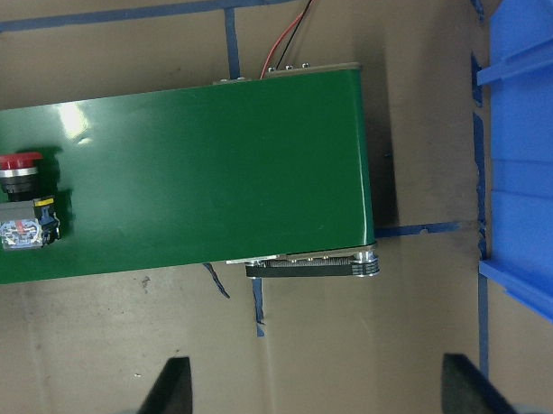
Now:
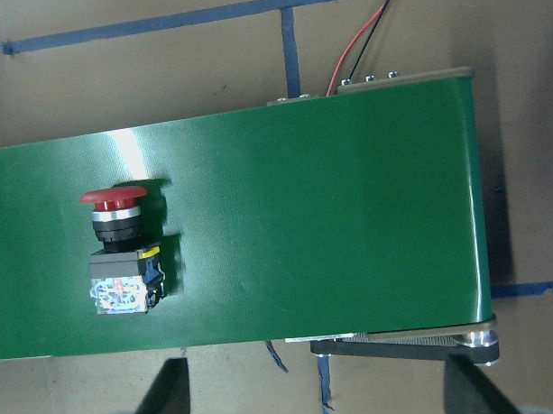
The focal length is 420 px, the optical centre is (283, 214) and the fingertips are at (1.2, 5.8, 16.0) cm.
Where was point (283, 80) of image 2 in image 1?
[226, 65]
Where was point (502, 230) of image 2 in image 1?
[389, 186]
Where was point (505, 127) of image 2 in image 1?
[393, 108]
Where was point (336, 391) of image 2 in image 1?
[268, 312]
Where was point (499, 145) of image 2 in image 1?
[388, 122]
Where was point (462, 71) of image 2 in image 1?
[353, 65]
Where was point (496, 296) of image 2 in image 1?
[385, 235]
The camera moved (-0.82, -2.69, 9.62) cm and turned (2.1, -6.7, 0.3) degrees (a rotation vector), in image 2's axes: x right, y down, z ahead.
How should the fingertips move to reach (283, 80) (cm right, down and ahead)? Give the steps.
Same point in image 1: (226, 65)
Lens distortion: small
With the camera's turn undone = (226, 65) rotated by (-2.1, 6.7, -0.3) degrees = (275, 84)
Shift in x = 275 − 283 = -8 px, too small to triangulate
Estimated depth ≈ 32.8 cm
Right of the camera = (x − centre x) × depth / focal length = (283 − 283) × 32.8 / 420 = 0.0 cm
Down from the camera = (y − centre y) × depth / focal length = (80 − 214) × 32.8 / 420 = -10.5 cm
From the fingertips = (right, down, depth) − fingertips = (0.0, -10.5, 32.8) − (1.2, 5.8, 16.0) = (-1.2, -16.3, 16.8) cm
Between the fingers? no
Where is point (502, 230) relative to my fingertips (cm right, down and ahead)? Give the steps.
Same point in image 1: (389, 186)
Lens distortion: small
With the camera's turn undone = (389, 186) rotated by (-2.1, 6.7, -0.3) degrees = (443, 200)
Shift in x = 443 − 502 = -59 px
Pixels from centre = 443 − 283 = 160 px
Depth = (focal length × move right − pixels from centre × move ahead) / shift = (420 × (-0.82) − 160 × 9.62) / (-59) = (-344.4 − 1539.2) / (-59) = -1883.6 / (-59) = 31.9 cm
Right of the camera = (x − centre x) × depth / focal length = (502 − 283) × 31.9 / 420 = 16.6 cm
Down from the camera = (y − centre y) × depth / focal length = (230 − 214) × 31.9 / 420 = 1.2 cm
From the fingertips = (right, down, depth) − fingertips = (16.6, 1.2, 31.9) − (1.2, 5.8, 16.0) = (15.4, -4.6, 15.9) cm
Between the fingers? no
